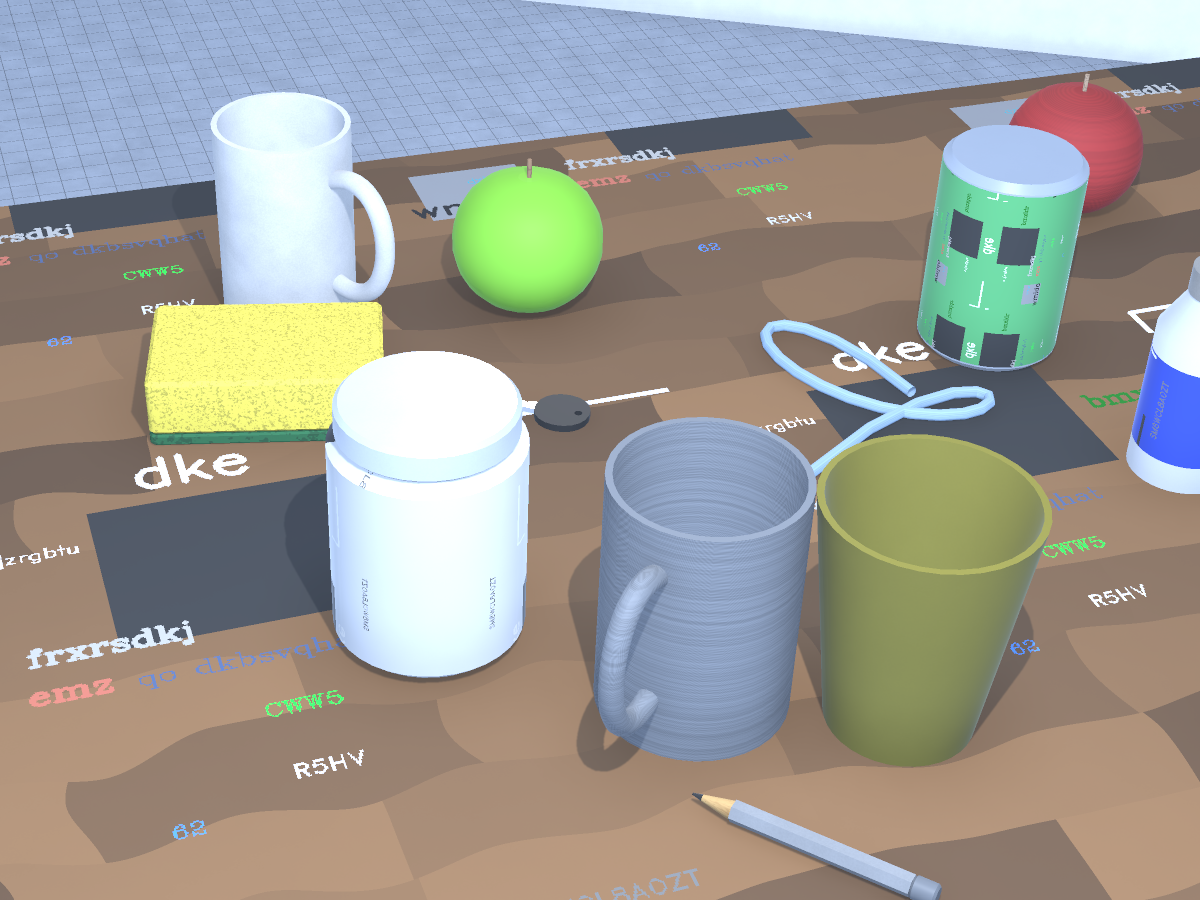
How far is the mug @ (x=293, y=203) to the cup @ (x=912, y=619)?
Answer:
Roughly 16.4 in in a straight line.
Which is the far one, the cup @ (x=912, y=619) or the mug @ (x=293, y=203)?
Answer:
I'd go with the mug.
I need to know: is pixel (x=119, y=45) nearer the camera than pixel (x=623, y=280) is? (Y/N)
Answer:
N
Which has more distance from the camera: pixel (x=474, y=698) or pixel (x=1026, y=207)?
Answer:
The farther one is pixel (x=1026, y=207).
